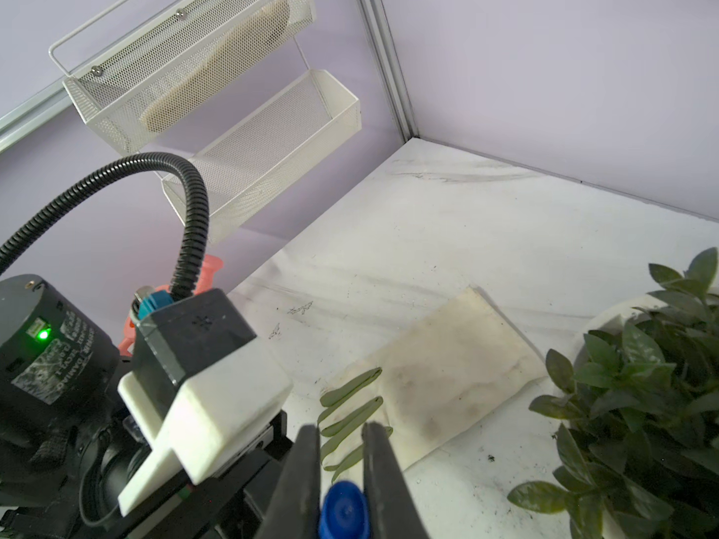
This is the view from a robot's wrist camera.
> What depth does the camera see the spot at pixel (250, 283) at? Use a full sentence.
The distance from the camera to the spot at pixel (250, 283) comes out to 649 millimeters.
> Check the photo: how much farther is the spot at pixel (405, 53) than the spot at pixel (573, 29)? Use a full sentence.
The spot at pixel (405, 53) is more remote from the camera than the spot at pixel (573, 29) by 239 millimeters.
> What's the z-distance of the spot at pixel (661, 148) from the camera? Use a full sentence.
The spot at pixel (661, 148) is at a depth of 396 millimeters.
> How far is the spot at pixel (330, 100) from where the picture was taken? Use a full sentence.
From where the picture was taken, the spot at pixel (330, 100) is about 575 millimeters away.
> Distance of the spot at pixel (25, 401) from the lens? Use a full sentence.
In camera coordinates, the spot at pixel (25, 401) has a depth of 136 millimeters.
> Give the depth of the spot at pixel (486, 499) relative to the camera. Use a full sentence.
The estimated depth of the spot at pixel (486, 499) from the camera is 315 millimeters.
